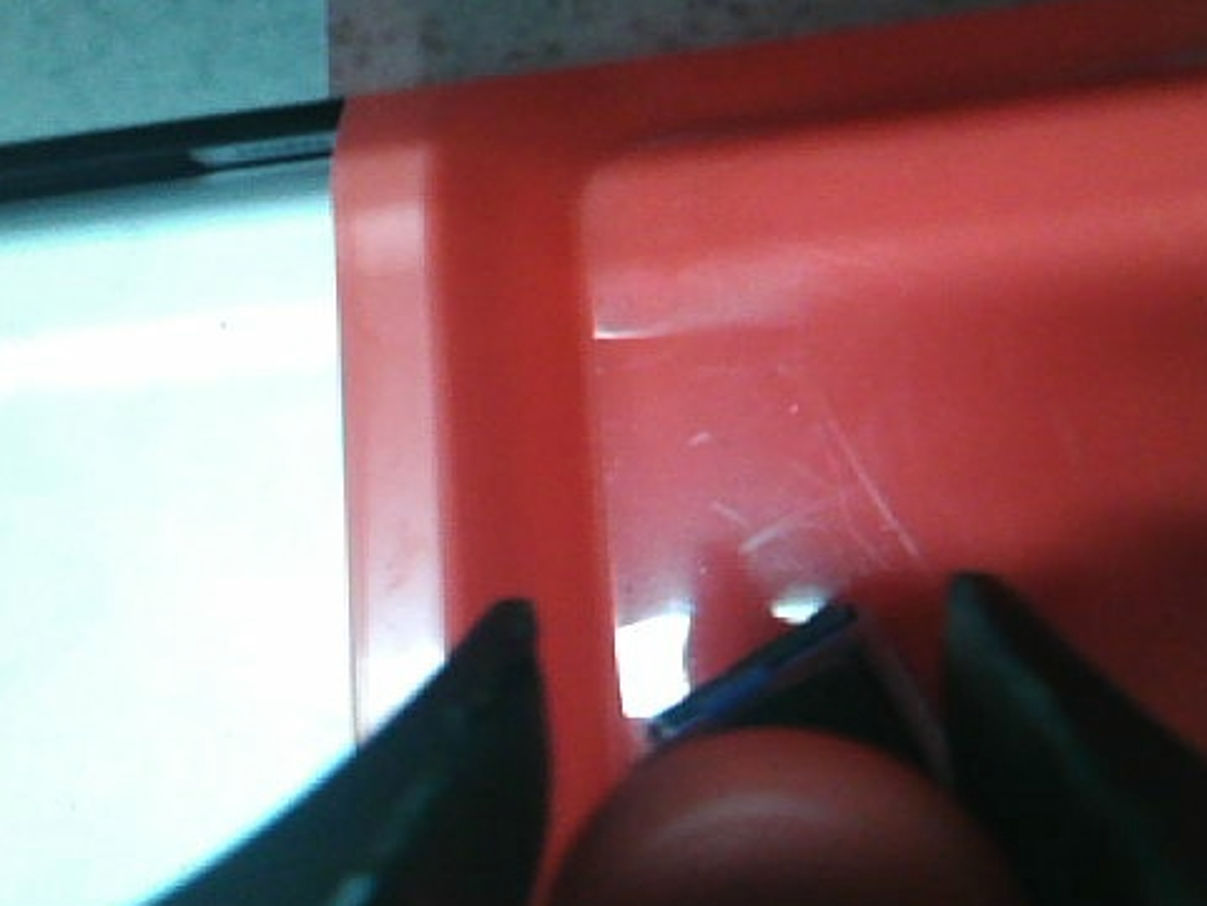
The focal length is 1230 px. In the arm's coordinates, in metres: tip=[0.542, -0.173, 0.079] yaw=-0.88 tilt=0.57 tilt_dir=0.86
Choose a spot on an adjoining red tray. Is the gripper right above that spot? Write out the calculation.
Adjoining red tray: pixel (728, 340)
Going straight down, the gripper lands at: (761, 687)
Error right in the image ≈ -0.008 m
Error up in the image ≈ 0.045 m
Image right, in the arm's axes = (cos(yaw), sin(yaw)) = (cos(-0.88), sin(-0.88)) = (0.637, -0.771)
Image up, in the arm's axes = (-sin(yaw), cos(yaw)) = (0.771, 0.637)
Move = error right · image right + error up · image up = -0.008 · (0.637, -0.771) + 0.045 · (0.771, 0.637) = (0.030, 0.035) m
New position = tip + move = (0.542, -0.173) + (0.030, 0.035) = (0.572, -0.138) m
Length of the move = √(0.030² + 0.035²) = 0.046 m
Lined up (within 0.02 m)? 0.046 ≥ 0.02, so no
